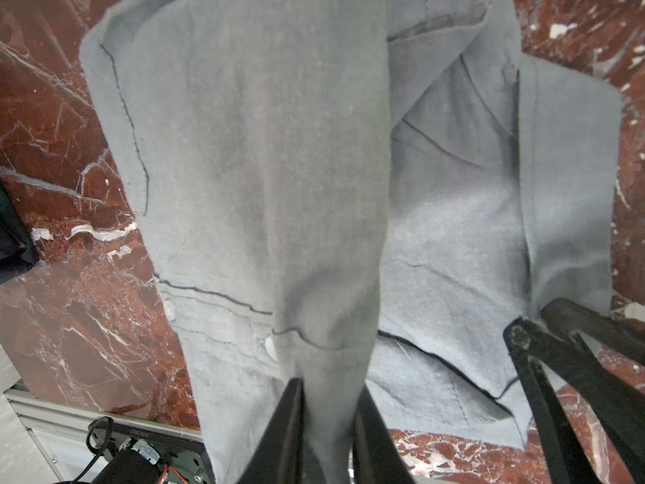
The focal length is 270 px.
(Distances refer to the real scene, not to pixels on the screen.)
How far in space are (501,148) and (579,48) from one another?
48 millimetres

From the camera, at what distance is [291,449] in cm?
6.9

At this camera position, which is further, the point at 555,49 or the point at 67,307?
the point at 67,307

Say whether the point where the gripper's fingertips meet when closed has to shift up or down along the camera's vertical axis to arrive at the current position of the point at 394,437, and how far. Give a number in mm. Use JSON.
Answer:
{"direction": "down", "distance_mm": 101}

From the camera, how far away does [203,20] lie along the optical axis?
124mm

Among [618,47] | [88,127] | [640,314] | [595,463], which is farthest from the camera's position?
[88,127]

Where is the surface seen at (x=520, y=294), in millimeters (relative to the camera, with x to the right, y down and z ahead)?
(108, 27, 145)

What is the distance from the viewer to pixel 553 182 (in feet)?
0.406

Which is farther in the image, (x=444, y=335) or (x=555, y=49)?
(x=444, y=335)

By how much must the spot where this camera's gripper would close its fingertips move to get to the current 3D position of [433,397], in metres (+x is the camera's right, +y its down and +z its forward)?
(0.073, 0.046, 0.085)

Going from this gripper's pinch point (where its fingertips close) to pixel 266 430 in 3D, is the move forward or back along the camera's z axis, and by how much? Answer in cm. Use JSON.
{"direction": "back", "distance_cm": 2.3}

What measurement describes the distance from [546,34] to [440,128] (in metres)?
0.055

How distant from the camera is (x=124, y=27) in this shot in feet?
0.498

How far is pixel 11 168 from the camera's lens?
0.266 m

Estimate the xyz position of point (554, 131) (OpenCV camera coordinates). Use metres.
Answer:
(0.102, -0.046, 0.117)

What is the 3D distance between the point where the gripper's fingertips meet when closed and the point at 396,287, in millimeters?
90

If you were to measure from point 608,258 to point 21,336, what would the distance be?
0.614 meters

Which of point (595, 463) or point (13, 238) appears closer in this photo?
point (595, 463)

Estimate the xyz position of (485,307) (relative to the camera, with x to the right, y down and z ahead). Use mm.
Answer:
(94, 35, 154)

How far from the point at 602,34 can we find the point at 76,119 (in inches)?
13.10

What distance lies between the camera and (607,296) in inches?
5.29

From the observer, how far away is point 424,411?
0.614 feet

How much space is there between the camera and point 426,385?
0.585 ft

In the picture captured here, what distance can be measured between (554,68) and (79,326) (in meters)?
0.464

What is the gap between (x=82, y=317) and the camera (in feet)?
1.031

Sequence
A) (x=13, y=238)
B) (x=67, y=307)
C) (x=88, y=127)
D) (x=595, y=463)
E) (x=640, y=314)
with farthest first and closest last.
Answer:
1. (x=67, y=307)
2. (x=13, y=238)
3. (x=88, y=127)
4. (x=595, y=463)
5. (x=640, y=314)

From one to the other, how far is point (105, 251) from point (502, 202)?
324 mm
